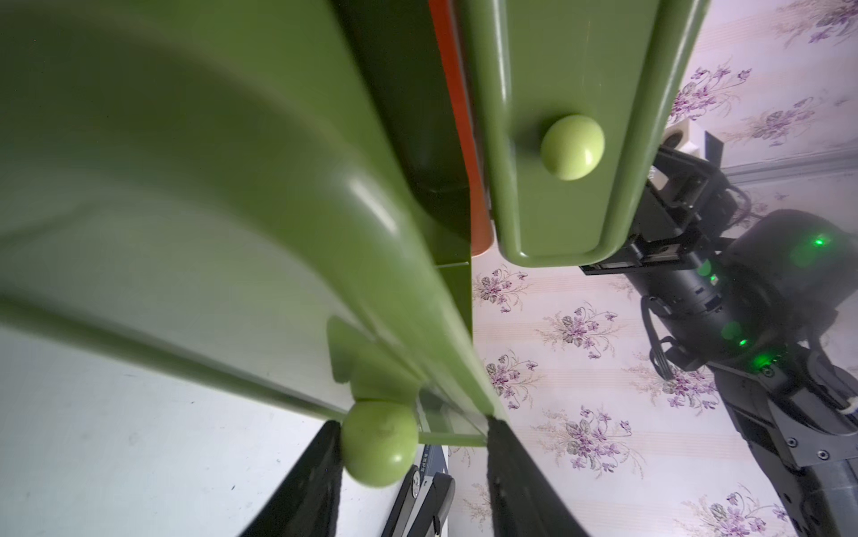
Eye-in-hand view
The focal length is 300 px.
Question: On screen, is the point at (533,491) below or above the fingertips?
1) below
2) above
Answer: 1

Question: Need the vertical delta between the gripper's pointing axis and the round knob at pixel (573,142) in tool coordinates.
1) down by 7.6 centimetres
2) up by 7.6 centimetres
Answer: 2

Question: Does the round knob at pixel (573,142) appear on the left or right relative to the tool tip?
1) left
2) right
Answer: 2

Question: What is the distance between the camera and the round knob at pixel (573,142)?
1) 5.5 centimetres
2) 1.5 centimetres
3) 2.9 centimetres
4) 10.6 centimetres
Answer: 4

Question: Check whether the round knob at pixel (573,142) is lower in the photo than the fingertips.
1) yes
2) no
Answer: 2

